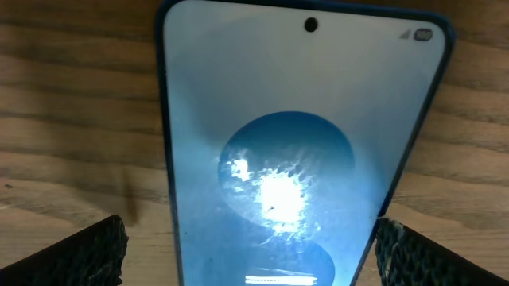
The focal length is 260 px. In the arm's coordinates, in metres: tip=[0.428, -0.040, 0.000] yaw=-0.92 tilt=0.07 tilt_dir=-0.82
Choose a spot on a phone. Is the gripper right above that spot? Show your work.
Phone: pixel (299, 79)
Where the gripper would land: (253, 229)
Error right in the image ≈ 0.013 m
Error up in the image ≈ 0.057 m
Image right, in the arm's axes = (cos(yaw), sin(yaw)) = (cos(-0.92), sin(-0.92)) = (0.606, -0.796)
Image up, in the arm's axes = (-sin(yaw), cos(yaw)) = (0.796, 0.606)
Move = error right × image right + error up × image up = 0.013 × (0.606, -0.796) + 0.057 × (0.796, 0.606) = (0.053, 0.024) m
New position = tip + move = (0.428, -0.040) + (0.053, 0.024) = (0.481, -0.016) m
Distance to move = √(0.053² + 0.024²) = 0.058 m
Lined up (within 0.02 m)? 0.058 ≥ 0.02, so no
